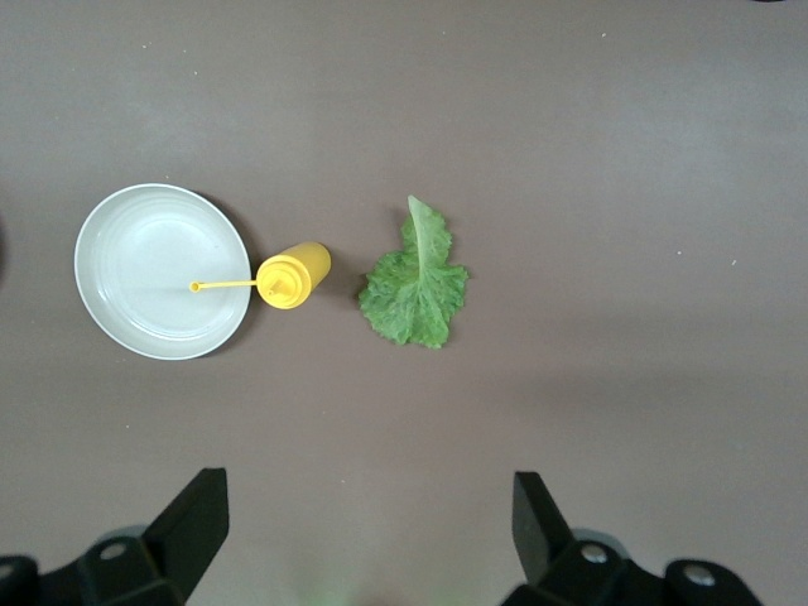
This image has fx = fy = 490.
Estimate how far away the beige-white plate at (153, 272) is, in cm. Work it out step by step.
Real size ≈ 19.8 cm
Opposite edges: (162, 184), (162, 359)
Size in the image = 359 - 184 = 175 px
Distance = focal length × real size / size in the image = 490 × 19.8 / 175 = 55.4 cm
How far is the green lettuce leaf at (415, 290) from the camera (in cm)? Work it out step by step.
Real size ≈ 14.1 cm
Opposite edges: (390, 339), (448, 230)
Size in the image = √((448 - 390)² + (339 - 230)²) = 123 px
Distance = focal length × real size / size in the image = 490 × 14.1 / 123 = 56.2 cm
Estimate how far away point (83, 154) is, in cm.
53.7
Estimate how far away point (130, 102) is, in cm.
52.4
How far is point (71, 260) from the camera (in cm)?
56.3
